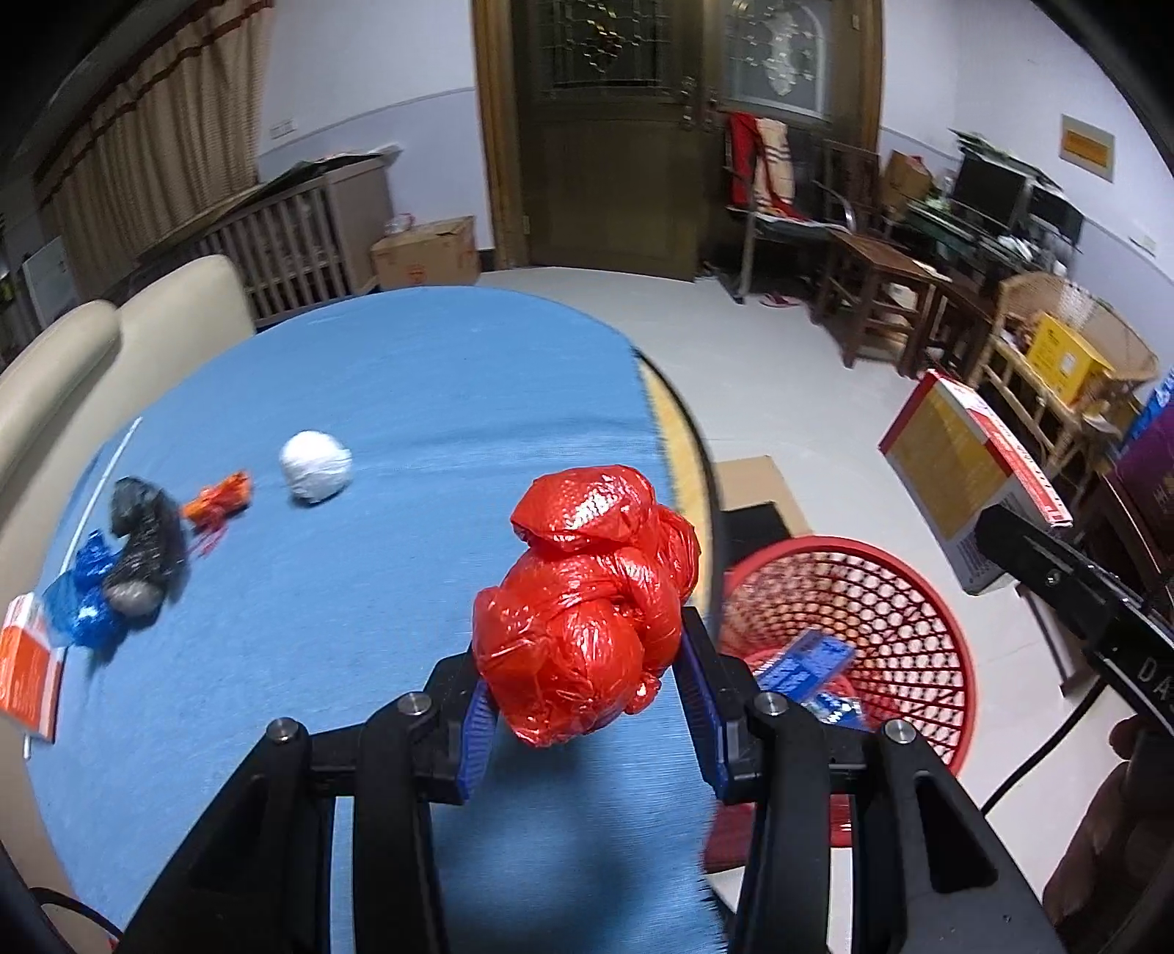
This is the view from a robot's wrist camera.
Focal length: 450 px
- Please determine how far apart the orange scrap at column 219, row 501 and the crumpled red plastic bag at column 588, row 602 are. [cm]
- 38.4 cm.
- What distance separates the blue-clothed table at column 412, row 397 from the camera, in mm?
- 417 mm.
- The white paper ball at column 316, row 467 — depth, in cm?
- 30.5 cm.
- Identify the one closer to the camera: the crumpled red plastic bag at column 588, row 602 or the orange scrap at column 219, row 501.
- The crumpled red plastic bag.
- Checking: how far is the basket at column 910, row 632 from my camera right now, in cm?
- 32.3 cm.
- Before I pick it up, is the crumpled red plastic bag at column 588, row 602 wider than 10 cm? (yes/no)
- No.
